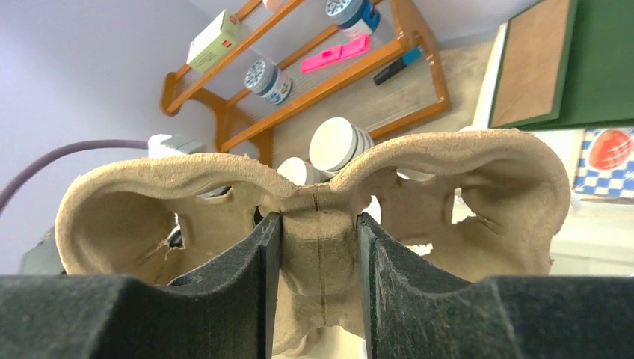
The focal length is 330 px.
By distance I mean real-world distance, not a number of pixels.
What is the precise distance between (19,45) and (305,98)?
0.513 meters

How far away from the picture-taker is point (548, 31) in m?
0.454

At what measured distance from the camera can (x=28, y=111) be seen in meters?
0.588

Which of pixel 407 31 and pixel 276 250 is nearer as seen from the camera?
pixel 276 250

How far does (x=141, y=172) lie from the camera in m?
0.119

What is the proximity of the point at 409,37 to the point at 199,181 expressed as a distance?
18.29 inches

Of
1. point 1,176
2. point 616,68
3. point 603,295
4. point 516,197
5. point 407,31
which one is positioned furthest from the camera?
point 1,176

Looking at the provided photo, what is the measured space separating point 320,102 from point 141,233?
69.7 centimetres

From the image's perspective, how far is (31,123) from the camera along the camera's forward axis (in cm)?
59.2

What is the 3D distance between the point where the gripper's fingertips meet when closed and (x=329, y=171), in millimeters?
372

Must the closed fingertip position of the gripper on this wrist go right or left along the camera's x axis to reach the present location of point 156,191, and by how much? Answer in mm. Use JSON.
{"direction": "left", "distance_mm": 62}

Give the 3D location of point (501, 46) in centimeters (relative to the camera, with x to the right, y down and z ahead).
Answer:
(29.4, -22.8, 53.1)

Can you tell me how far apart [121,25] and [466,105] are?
0.707m

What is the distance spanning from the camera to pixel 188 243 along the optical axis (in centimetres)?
17.7

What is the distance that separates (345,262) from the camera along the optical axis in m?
0.140

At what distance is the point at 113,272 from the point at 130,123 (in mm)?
678

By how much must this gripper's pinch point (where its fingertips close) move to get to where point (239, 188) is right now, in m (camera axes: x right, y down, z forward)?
(-0.040, -0.014, 0.014)

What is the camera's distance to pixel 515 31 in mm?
511

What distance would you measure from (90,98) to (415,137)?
0.747 metres

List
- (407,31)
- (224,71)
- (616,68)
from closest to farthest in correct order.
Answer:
(616,68)
(407,31)
(224,71)

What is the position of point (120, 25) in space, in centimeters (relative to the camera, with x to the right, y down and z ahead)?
(-42.4, -33.3, 67.2)

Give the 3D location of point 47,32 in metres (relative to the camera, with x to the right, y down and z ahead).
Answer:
(-0.509, -0.281, 0.593)

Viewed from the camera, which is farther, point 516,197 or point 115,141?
point 115,141

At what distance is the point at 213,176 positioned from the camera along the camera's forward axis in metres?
0.122

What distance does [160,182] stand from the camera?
0.395 ft

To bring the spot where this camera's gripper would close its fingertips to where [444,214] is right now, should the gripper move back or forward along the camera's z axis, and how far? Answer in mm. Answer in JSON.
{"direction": "forward", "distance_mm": 34}

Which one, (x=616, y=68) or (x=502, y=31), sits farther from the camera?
(x=502, y=31)
